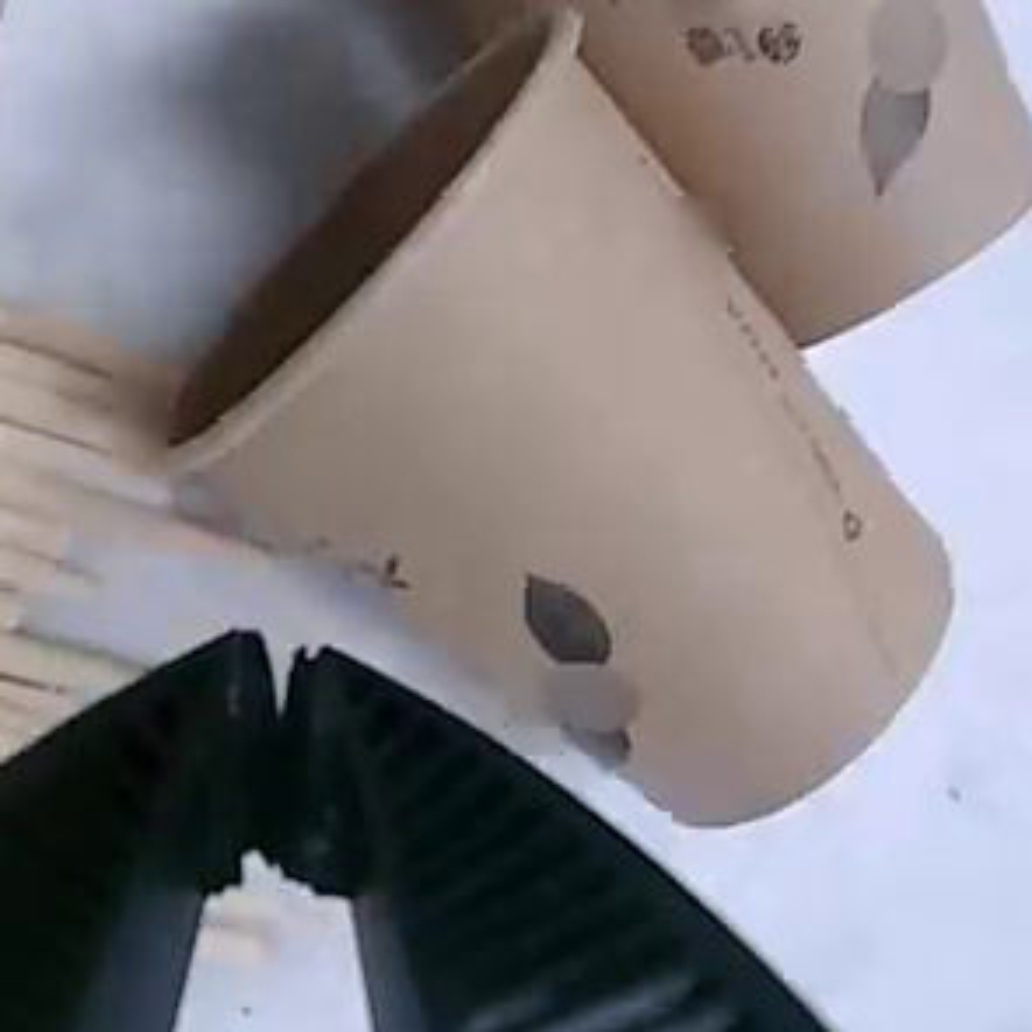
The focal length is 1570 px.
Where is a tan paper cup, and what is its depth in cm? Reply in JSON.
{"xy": [512, 393], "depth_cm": 17.1}
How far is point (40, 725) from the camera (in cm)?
21.6
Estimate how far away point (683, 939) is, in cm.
9.6
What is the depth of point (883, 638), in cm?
20.3
